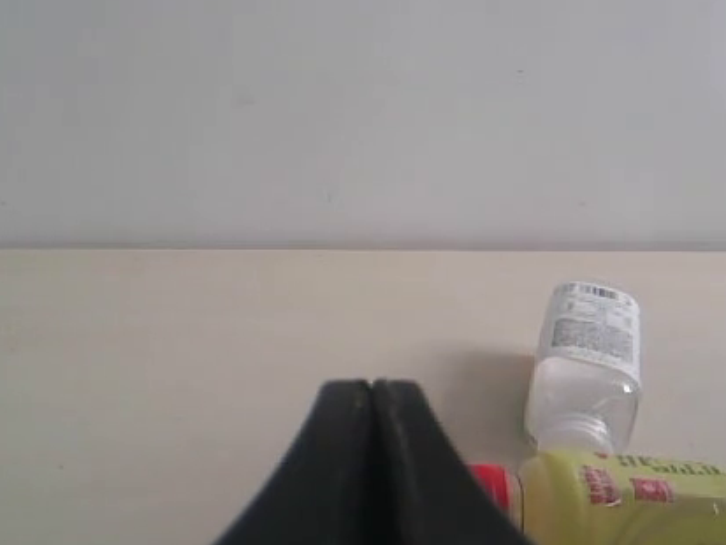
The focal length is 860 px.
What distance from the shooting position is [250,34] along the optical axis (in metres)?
0.65

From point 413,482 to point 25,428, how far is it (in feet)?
1.42

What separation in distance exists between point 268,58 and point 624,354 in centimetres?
34.6

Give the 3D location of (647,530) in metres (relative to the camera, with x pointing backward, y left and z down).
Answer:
(-0.389, -0.125, 0.112)

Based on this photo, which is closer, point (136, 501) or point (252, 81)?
point (136, 501)

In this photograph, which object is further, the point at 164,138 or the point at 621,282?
the point at 621,282

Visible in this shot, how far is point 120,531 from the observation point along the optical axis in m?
0.42

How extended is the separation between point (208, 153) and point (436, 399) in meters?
0.28

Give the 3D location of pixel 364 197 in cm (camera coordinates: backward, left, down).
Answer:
(-74.4, -0.2, -6.5)

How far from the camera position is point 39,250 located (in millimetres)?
671

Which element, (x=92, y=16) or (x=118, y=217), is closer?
(x=92, y=16)

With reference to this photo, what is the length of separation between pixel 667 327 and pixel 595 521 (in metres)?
0.34

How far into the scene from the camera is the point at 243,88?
2.197 ft

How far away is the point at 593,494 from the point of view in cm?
38.5

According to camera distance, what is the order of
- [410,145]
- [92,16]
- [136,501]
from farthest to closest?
[410,145]
[92,16]
[136,501]

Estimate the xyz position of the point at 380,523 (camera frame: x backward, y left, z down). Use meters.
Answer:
(-0.098, -0.002, 0.028)

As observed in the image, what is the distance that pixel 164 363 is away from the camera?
1.805 ft

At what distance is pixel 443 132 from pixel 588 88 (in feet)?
0.44

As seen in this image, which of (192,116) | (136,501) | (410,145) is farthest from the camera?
(410,145)

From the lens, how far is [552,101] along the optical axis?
0.74m

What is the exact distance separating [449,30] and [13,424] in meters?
0.43

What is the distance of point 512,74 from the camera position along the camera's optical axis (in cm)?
72.3

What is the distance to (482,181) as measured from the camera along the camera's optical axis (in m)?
0.77
